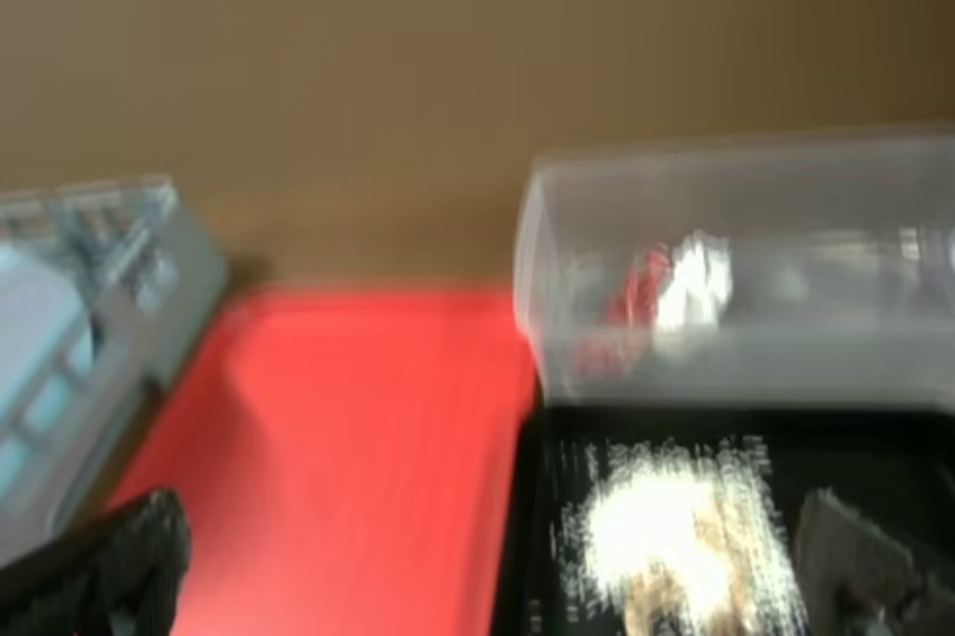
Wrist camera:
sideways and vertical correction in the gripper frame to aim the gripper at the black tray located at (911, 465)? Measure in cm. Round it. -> Right 26 cm, down 19 cm.
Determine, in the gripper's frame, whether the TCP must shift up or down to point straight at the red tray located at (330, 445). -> Down.
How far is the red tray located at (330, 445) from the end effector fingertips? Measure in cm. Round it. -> About 40 cm.
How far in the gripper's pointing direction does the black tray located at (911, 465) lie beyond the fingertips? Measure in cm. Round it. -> About 24 cm.
